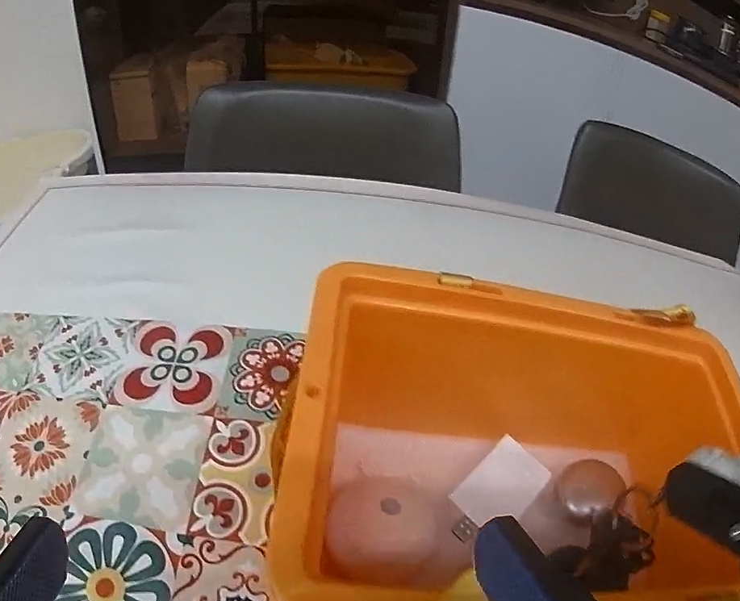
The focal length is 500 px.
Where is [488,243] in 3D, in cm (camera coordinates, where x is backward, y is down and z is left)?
(-60.6, -7.3, -14.9)

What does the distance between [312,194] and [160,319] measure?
0.926ft

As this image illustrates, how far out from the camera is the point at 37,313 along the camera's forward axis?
423 mm

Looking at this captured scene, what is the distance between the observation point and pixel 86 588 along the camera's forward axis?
0.244 metres

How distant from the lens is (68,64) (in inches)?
47.67

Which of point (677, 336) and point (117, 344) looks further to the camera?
point (117, 344)

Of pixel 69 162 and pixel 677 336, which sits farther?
pixel 69 162

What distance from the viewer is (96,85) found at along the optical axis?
3.420 feet

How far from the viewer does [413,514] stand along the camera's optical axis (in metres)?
0.282

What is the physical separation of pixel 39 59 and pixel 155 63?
0.487 metres

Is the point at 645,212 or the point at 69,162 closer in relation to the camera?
the point at 645,212

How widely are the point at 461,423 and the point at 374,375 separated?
0.083m

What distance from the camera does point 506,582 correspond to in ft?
0.304

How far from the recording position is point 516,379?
0.323m

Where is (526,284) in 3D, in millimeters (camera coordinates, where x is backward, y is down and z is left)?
(-555, -23, -181)

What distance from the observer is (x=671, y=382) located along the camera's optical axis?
317 millimetres

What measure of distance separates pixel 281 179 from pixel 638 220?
0.561 m

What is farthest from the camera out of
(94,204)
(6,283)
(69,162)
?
(69,162)

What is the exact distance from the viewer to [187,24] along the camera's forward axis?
1132mm

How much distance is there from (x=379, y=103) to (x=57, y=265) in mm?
465

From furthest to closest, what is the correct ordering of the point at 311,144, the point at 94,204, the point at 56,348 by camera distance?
the point at 311,144 > the point at 94,204 > the point at 56,348

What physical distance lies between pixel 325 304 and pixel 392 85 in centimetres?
104.2

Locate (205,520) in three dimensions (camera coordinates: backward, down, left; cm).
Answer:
(-30.0, 15.0, 11.0)
